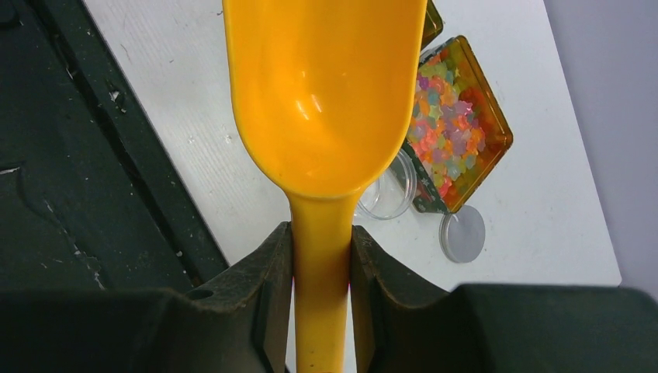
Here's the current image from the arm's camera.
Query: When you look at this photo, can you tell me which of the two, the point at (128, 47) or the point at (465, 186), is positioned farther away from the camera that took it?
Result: point at (465, 186)
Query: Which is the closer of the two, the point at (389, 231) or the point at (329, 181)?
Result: point at (329, 181)
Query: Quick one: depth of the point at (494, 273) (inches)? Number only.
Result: 20.8
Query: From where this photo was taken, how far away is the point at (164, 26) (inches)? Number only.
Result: 12.2
